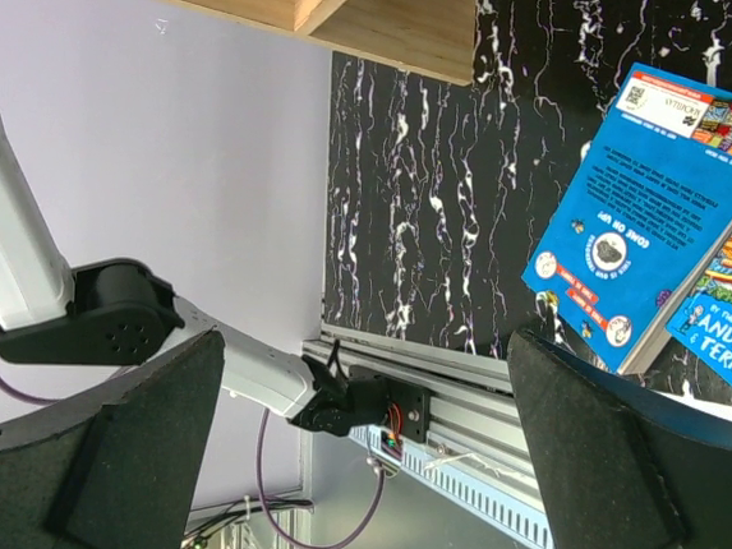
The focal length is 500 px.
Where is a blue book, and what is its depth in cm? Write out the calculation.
Location: (673, 169)
Edges: (584, 338), (719, 90)
Apparent size = √((719 - 584)² + (338 - 90)²) = 282 px
Real size ≈ 19.5 cm
Depth = focal length · real size / apparent size = 500 · 19.5 / 282 = 34.6 cm
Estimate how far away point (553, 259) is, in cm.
43.2
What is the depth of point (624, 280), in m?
0.372
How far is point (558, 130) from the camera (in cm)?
45.7
